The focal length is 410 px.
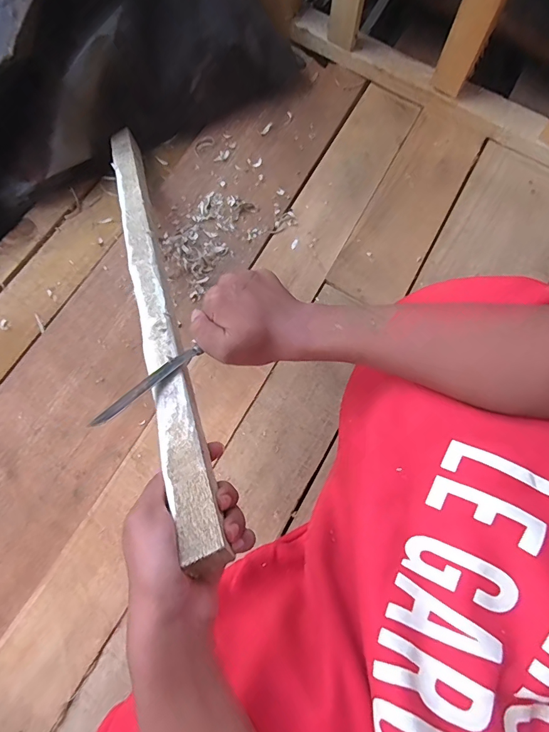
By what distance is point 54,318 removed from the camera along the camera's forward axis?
60.3cm

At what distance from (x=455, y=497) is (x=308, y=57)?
81.5cm

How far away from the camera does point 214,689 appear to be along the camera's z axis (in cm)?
27.1

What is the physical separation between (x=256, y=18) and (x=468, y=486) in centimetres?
73.0

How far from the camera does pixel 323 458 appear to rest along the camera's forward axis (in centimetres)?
55.8

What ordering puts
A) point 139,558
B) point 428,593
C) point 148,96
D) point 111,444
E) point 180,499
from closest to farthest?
point 139,558 → point 180,499 → point 428,593 → point 111,444 → point 148,96

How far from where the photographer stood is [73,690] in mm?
469

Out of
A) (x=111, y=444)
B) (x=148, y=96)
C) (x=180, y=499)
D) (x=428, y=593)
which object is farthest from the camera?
(x=148, y=96)

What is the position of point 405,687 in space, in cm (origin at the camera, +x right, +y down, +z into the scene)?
(9.4, 23.1, 29.7)

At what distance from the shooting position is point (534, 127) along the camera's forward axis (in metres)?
0.69

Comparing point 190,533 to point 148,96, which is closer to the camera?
point 190,533

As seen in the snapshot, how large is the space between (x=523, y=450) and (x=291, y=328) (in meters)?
0.23

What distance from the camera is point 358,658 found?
338 mm

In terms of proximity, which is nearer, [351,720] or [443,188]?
[351,720]

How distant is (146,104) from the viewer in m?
0.65

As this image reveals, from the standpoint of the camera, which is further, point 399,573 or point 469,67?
point 469,67

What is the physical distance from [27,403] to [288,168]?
1.786 ft

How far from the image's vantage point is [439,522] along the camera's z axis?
355 mm

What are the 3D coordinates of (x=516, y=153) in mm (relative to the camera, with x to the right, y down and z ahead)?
(415, -363, 707)

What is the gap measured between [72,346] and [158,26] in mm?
482

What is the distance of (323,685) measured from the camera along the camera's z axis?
1.066 ft

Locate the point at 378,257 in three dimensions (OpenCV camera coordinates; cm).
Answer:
(16.6, -17.3, 65.6)

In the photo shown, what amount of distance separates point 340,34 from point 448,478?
0.77 metres
